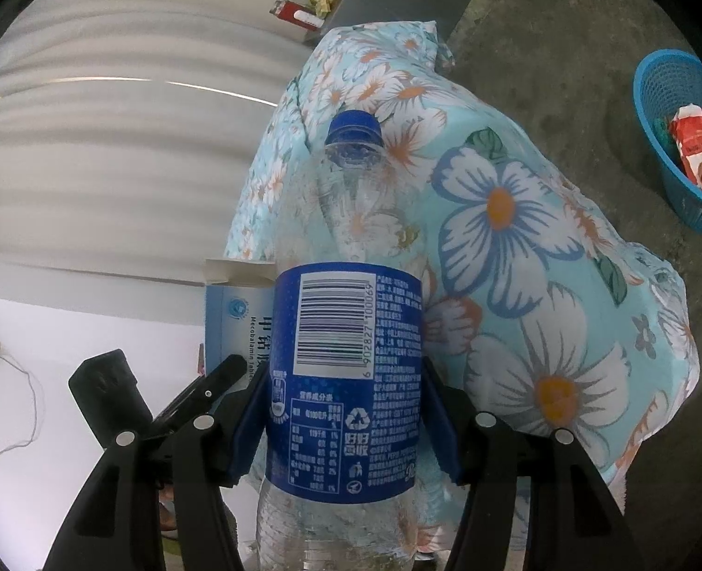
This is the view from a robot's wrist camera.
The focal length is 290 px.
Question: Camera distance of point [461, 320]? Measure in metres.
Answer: 0.110

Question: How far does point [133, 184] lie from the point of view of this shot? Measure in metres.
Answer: 0.996

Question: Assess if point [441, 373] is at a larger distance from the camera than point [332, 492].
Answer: yes

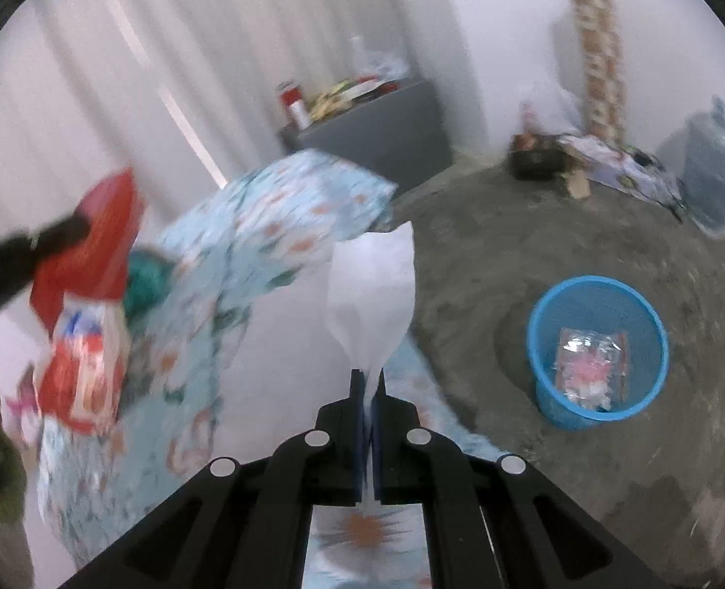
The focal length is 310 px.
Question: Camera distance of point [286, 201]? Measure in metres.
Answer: 0.351

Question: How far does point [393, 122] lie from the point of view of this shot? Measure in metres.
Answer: 0.971

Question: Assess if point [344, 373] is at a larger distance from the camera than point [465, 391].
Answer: no

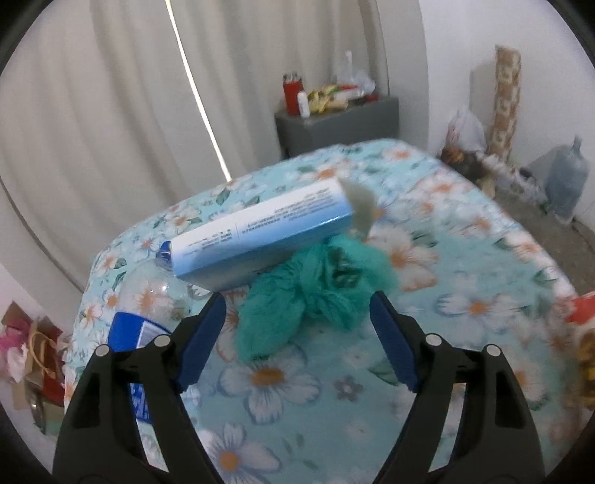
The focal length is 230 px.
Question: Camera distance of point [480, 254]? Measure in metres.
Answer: 0.177

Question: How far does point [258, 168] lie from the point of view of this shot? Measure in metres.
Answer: 1.056

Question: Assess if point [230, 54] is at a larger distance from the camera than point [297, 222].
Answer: yes

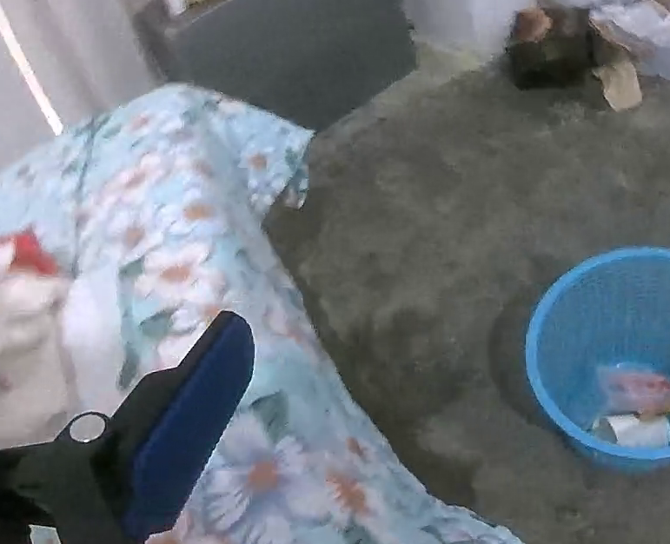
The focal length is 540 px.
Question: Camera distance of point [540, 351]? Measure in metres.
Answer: 0.548

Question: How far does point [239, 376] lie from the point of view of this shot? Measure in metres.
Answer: 0.117

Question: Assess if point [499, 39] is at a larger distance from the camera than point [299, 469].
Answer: yes

